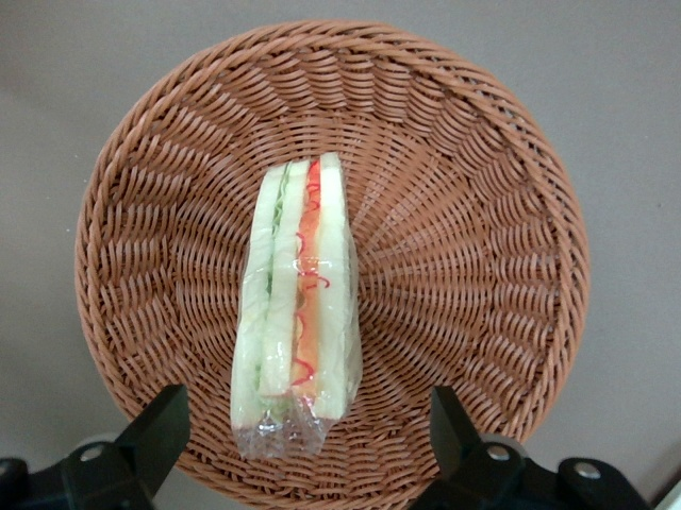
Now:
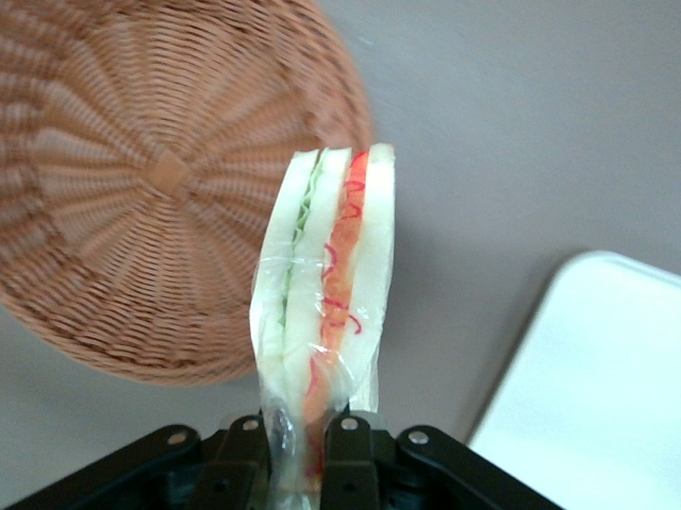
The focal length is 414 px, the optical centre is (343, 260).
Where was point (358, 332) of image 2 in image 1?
moved
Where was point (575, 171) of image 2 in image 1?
out of view
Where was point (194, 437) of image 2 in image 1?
on the gripper
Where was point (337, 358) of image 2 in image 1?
moved
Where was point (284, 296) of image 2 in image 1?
moved
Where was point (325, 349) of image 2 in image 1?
moved
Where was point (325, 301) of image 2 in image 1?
moved
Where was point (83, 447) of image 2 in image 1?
out of view
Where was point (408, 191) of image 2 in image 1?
hidden
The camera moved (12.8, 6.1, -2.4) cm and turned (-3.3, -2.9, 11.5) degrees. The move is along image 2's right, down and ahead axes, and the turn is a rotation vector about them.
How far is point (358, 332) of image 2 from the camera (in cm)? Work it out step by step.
Same point in image 1: it moved, so can't triangulate
Depth ≈ 14.2 cm
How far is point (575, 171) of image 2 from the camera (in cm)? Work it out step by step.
Same point in image 1: out of view, so can't triangulate
Depth ≈ 29.3 cm
